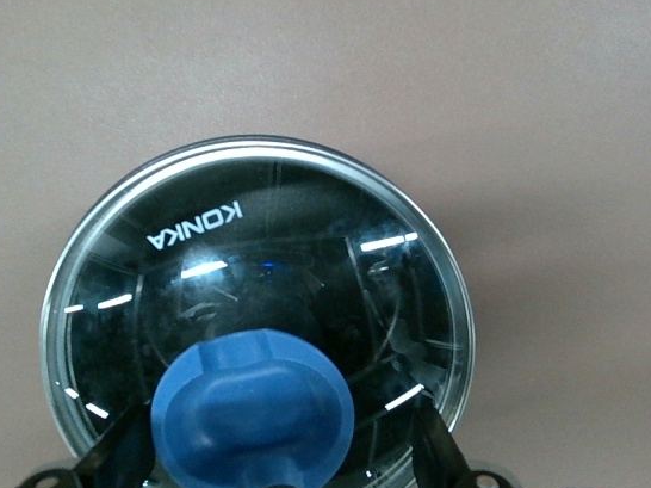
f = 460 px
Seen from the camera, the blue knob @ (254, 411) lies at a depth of 13.3 centimetres.
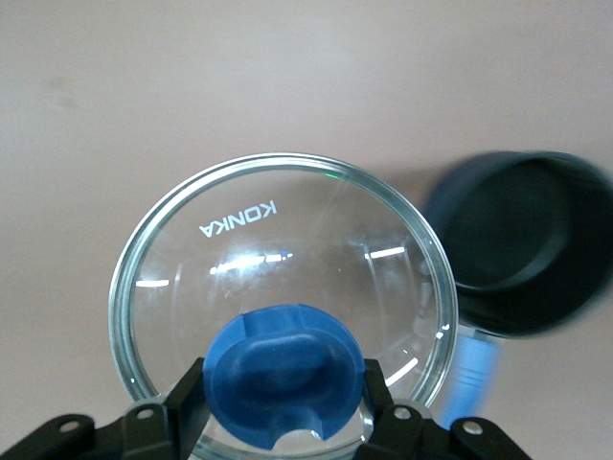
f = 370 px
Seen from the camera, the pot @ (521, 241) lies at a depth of 38.0 centimetres.
